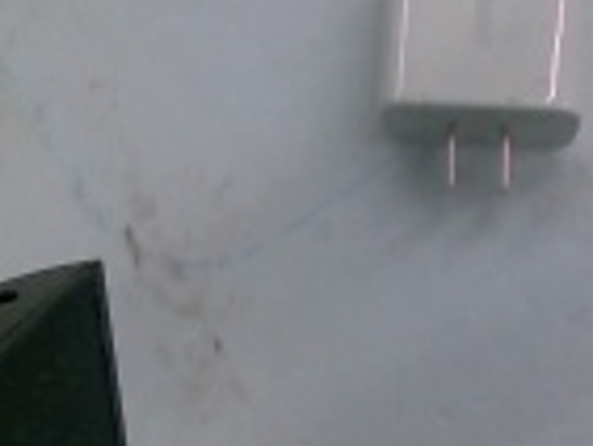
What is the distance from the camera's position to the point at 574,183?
0.22 metres

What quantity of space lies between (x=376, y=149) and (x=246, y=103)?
0.118 feet

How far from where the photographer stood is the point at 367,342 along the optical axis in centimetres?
22.0

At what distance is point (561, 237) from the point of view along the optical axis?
0.720ft

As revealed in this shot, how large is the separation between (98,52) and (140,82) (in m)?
0.01

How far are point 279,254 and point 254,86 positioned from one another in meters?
0.04

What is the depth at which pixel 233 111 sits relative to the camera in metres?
0.24

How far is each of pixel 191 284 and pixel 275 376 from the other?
3.1 cm

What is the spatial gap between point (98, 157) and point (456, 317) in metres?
0.10

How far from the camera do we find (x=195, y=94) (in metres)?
0.24

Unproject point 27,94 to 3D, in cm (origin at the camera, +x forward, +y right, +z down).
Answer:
(25.2, -6.8, -3.2)

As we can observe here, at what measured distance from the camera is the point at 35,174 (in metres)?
0.25

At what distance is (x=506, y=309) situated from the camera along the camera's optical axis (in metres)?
0.22

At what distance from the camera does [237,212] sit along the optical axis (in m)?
0.23

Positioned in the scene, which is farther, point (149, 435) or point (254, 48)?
point (254, 48)

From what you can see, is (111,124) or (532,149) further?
(111,124)

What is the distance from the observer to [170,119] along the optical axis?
0.24 meters

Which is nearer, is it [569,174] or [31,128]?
[569,174]

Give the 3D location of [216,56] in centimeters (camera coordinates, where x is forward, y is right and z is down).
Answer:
(24.7, -2.0, -4.3)

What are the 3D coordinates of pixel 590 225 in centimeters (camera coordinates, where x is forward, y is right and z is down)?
(21.9, 7.3, 0.0)

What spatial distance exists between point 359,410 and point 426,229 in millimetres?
47
